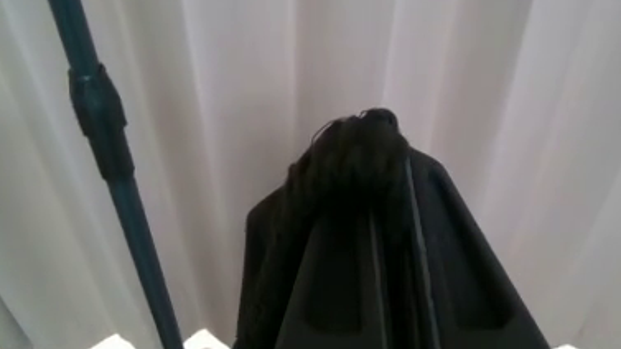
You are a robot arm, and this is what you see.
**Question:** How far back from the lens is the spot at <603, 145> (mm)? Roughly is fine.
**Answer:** Approx. 731 millimetres.

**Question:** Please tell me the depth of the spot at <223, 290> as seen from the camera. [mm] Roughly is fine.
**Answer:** Approx. 991 millimetres.

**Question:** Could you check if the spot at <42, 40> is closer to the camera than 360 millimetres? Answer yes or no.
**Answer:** No.

